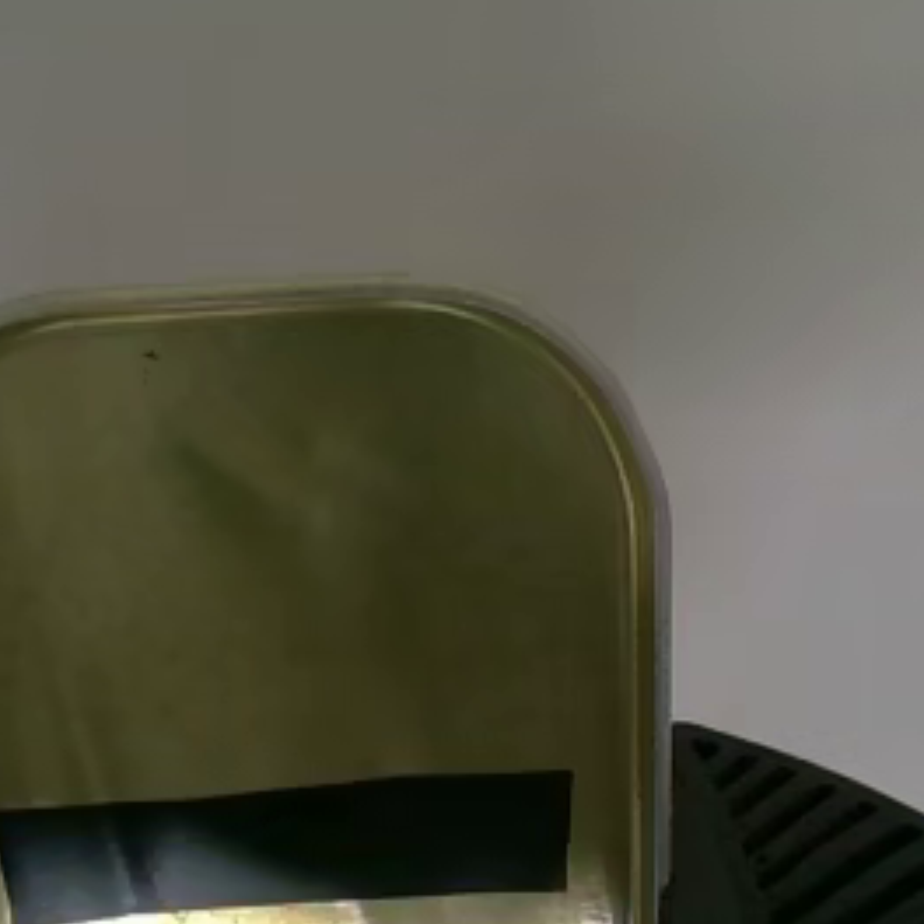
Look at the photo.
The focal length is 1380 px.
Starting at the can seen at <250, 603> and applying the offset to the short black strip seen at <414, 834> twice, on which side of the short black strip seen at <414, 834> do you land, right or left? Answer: right
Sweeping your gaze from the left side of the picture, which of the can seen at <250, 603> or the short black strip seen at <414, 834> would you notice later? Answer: the short black strip
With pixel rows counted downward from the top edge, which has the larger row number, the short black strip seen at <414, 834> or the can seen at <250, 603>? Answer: the short black strip
